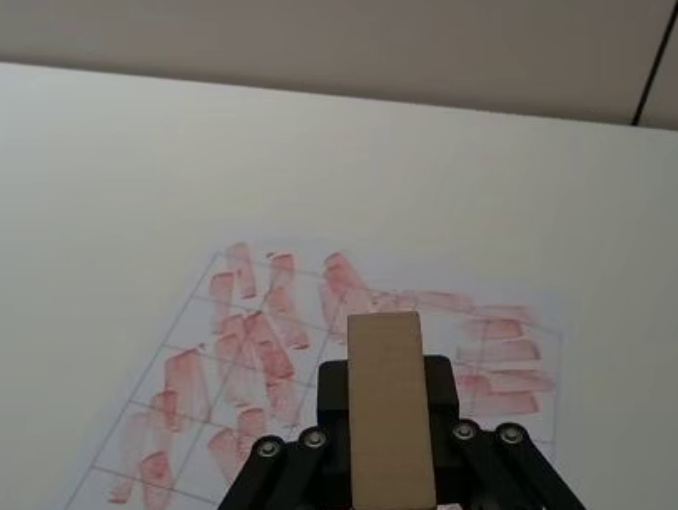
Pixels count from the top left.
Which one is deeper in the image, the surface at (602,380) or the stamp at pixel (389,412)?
surface at (602,380)
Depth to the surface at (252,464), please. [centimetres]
14.2
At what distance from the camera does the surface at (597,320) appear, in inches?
13.6
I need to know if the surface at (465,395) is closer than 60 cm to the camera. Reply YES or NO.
YES
